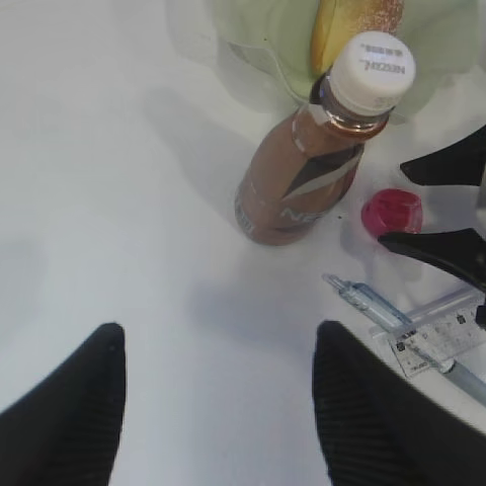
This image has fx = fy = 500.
Q1. How wide is the white cap located at <374, 70>, for grasping purposes?
A1. Roughly 30mm.

Q2. Pick the nearer of the white cap located at <374, 70> and the blue-grey pen located at <357, 294>.
A2. The white cap.

